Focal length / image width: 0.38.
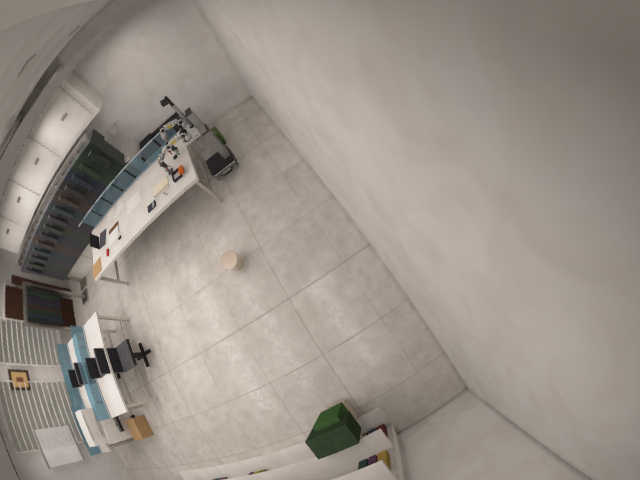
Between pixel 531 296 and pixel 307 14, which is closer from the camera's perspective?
pixel 531 296

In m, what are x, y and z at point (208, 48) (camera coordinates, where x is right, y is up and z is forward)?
(-1.856, 3.188, 2.857)

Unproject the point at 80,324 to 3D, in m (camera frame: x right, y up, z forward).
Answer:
(-6.016, -2.123, 3.702)

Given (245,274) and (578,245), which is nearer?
(578,245)

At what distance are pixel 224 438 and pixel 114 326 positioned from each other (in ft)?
10.149

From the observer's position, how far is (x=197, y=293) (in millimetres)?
3191

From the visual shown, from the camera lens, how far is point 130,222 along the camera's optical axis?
2.932 meters

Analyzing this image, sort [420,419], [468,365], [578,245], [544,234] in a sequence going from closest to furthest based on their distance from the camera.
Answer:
[578,245] < [544,234] < [468,365] < [420,419]

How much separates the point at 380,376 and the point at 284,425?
54.72 inches

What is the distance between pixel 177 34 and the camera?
2.332 meters

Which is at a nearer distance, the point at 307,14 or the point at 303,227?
the point at 307,14

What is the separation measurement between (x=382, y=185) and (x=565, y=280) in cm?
104.8

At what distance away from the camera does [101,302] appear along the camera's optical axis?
3.658 meters

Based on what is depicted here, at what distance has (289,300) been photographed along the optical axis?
9.507 ft

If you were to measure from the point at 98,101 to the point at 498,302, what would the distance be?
4973mm

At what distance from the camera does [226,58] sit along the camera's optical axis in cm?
320.6

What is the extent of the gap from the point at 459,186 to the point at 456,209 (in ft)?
0.390

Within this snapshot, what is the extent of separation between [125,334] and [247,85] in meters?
5.007

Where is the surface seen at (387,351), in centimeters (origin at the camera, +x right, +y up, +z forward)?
(76.8, -126.9, 249.6)

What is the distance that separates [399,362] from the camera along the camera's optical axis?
2.428 meters

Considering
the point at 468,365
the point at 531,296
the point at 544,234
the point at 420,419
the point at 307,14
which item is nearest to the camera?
the point at 544,234

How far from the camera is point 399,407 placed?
88.95 inches

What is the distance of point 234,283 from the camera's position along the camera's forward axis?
3111mm
